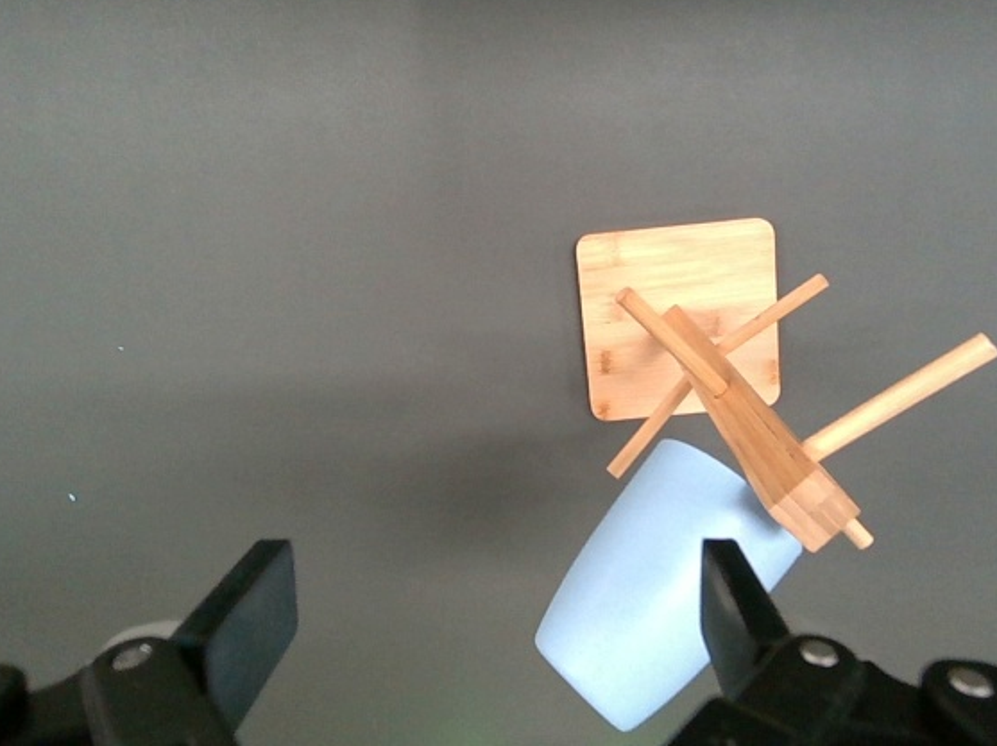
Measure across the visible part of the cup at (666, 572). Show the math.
Actual size ≈ 10.8 cm
Edges: (570, 684), (744, 483)
Apparent size = √((744 - 570)² + (684 - 483)²) = 266 px
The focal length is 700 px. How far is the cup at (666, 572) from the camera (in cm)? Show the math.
Depth = focal length × actual size / apparent size = 700 × 10.8 / 266 = 28.4 cm
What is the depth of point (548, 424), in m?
0.61
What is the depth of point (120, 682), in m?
0.10
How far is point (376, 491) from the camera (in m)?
0.63
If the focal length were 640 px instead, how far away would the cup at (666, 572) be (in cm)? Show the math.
Depth = focal length × actual size / apparent size = 640 × 10.8 / 266 = 26.0 cm
